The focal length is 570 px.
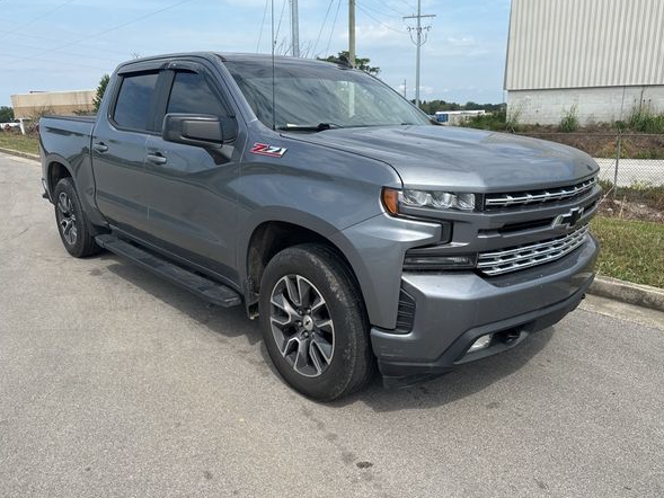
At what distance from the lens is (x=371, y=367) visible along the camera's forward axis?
302 centimetres

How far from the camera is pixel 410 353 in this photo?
2706mm

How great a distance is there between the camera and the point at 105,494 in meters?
2.50

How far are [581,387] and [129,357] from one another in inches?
114

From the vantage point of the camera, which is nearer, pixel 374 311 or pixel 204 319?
pixel 374 311

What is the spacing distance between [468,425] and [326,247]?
121cm

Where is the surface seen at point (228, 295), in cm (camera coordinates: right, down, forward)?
(-68, 31, 375)

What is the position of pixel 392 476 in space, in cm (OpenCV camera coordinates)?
(28, 105, 262)

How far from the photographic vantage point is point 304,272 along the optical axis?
306 centimetres

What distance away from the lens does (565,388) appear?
11.2 ft

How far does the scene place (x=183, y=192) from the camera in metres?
3.96

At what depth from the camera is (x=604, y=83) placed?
2639cm

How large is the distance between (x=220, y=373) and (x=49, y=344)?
1.39 m

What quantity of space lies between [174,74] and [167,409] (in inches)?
97.7

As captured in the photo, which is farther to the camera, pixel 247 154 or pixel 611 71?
pixel 611 71

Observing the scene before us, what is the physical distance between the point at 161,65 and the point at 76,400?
8.57 feet

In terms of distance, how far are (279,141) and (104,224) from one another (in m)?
2.96

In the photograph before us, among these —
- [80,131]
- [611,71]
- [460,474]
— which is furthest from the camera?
[611,71]

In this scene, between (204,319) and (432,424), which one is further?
(204,319)

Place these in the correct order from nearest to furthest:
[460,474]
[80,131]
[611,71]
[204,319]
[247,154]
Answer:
[460,474], [247,154], [204,319], [80,131], [611,71]

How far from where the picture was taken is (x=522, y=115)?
28611 mm

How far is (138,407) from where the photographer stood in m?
3.20

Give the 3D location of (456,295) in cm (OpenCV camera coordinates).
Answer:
(56, 21, 259)
